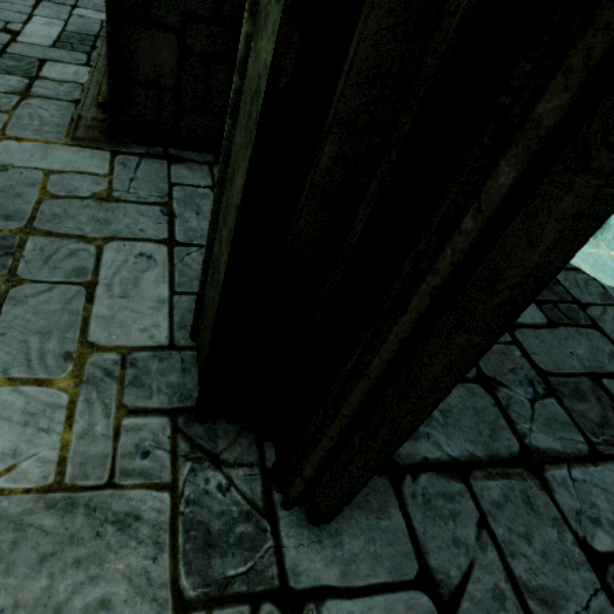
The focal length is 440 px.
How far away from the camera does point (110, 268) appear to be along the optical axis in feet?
8.98

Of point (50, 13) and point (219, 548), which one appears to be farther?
point (50, 13)

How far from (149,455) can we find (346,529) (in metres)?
0.97

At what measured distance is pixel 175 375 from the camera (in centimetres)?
238

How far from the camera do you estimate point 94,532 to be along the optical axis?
1.78m

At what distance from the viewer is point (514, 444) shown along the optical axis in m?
2.78

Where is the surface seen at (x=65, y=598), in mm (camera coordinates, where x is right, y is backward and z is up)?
(-904, -1617, -1066)

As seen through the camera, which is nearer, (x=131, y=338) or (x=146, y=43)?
(x=131, y=338)

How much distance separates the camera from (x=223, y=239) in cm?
182

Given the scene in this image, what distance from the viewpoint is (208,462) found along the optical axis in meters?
2.12

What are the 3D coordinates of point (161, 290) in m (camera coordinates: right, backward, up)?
(-0.96, -2.74, 0.12)

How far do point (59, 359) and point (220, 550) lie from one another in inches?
48.7

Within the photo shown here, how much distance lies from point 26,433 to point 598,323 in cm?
416

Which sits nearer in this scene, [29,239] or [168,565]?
[168,565]

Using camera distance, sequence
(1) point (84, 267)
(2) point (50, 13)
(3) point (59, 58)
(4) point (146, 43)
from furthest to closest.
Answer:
(2) point (50, 13) → (3) point (59, 58) → (4) point (146, 43) → (1) point (84, 267)

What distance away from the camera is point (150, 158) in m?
3.76

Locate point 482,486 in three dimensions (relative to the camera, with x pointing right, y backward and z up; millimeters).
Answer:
(892, -2528, -925)

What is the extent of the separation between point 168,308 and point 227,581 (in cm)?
148

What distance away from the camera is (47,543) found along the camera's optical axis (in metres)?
1.70

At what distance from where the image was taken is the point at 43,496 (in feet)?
5.88

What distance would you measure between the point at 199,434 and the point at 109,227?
1.71m

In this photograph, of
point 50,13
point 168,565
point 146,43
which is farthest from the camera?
point 50,13

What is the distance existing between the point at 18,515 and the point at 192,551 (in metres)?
0.72
